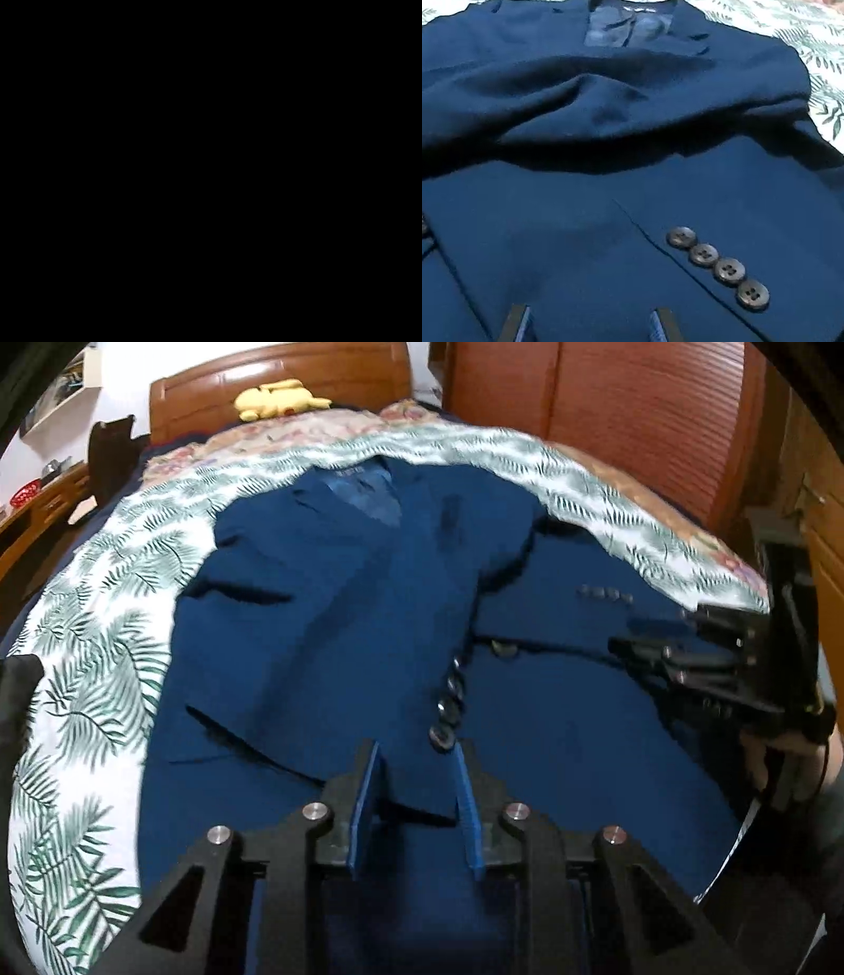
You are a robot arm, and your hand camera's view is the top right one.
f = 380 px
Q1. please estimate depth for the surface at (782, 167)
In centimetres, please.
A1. 23.8 cm.

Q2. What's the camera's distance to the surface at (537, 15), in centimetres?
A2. 46.6 cm.

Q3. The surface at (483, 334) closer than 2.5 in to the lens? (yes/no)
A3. No.

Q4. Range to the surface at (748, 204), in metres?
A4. 0.200 m.

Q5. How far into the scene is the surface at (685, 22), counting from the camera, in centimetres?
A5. 46.7 cm.

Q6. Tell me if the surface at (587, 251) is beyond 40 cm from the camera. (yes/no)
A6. No.

